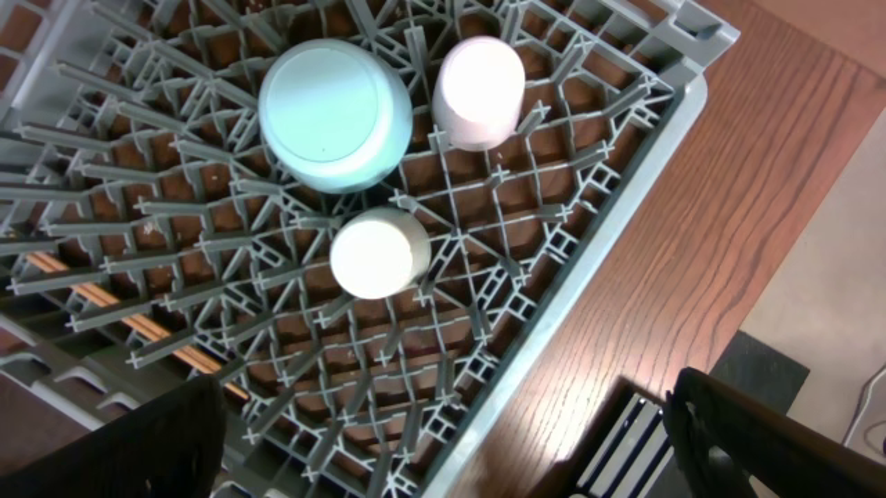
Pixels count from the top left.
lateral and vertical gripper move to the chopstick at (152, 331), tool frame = 26.7 cm left, 17.2 cm down
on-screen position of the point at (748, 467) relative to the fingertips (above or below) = below
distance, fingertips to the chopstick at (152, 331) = 41.7 cm
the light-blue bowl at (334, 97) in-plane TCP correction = 7.6 cm left, 3.5 cm up
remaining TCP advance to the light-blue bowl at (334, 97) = 26.1 cm
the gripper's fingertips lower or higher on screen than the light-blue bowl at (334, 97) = lower
